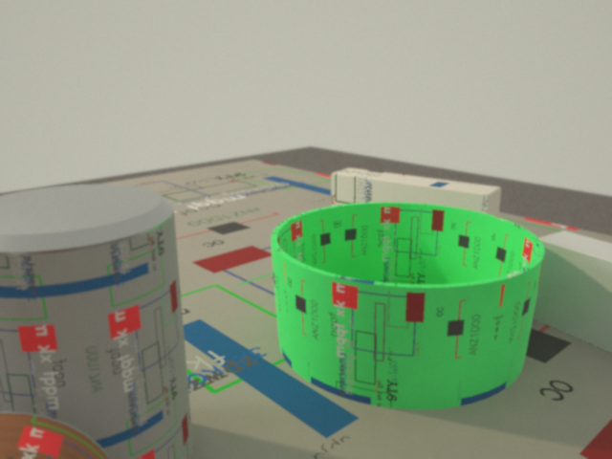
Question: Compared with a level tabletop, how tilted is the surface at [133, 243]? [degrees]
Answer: 89

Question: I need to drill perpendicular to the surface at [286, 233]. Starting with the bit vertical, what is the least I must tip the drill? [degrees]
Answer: 88

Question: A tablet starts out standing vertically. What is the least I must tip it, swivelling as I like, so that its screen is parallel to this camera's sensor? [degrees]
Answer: 17

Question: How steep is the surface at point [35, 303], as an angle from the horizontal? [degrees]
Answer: 90

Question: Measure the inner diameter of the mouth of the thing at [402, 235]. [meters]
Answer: 0.14

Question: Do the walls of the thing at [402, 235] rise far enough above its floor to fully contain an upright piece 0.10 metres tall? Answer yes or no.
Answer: No

